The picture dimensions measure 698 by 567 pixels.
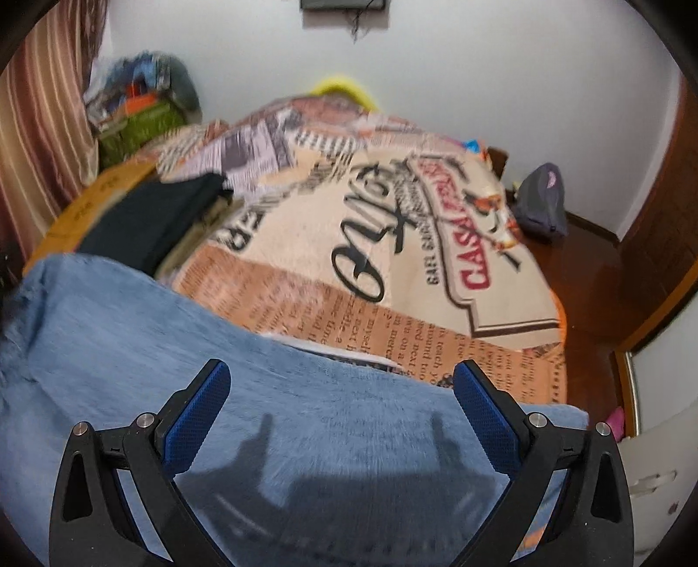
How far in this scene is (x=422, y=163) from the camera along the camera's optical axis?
1.318 feet

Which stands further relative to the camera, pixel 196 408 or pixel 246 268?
pixel 246 268

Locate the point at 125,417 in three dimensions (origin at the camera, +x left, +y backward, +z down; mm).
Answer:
(141, -119, 84)

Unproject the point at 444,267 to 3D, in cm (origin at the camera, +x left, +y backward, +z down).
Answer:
(-11.1, -27.4, -2.3)

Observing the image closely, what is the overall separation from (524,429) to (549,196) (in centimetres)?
147.6

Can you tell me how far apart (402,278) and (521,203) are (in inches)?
51.74

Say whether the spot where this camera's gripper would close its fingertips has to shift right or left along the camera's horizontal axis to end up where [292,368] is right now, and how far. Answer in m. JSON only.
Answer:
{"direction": "left", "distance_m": 0.033}

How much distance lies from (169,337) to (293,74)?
146.1 cm

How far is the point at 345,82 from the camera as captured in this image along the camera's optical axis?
3.506 ft

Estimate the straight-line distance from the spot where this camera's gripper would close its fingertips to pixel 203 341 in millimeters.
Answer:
115

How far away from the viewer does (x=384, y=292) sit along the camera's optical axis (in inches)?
10.09

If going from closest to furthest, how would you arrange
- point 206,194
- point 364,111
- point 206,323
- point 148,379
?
point 148,379, point 206,323, point 206,194, point 364,111

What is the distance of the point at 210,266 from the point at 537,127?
5.268 feet

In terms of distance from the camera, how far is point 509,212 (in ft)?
1.135

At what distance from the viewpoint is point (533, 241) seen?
1.120 metres

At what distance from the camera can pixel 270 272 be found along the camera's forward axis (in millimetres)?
256

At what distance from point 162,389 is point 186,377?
2.0cm

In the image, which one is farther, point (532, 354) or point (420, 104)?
point (420, 104)

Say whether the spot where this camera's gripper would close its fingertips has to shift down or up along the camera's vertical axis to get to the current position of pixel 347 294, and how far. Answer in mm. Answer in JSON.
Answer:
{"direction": "up", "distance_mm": 32}

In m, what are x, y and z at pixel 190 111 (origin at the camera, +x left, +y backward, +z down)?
(0.949, -1.234, -1.124)

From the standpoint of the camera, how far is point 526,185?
1.127m

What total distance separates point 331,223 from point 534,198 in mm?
1334

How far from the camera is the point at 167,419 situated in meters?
0.065

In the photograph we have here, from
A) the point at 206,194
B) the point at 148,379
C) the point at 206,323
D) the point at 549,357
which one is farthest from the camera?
the point at 206,194

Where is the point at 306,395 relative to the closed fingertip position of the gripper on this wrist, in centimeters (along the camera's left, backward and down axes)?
(2.3, -2.9, 2.9)

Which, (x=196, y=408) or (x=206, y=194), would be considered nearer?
(x=196, y=408)

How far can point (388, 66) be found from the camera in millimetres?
956
